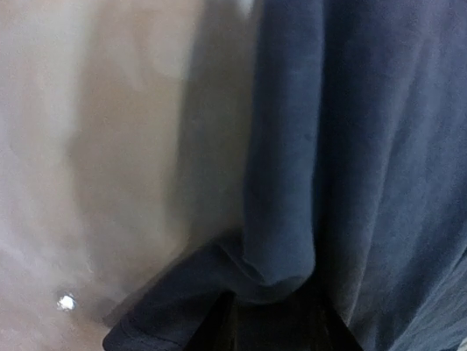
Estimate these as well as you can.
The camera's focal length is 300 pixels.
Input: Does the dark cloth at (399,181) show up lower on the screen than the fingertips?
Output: no
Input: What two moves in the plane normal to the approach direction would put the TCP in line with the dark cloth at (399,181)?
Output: 41mm right and 40mm up
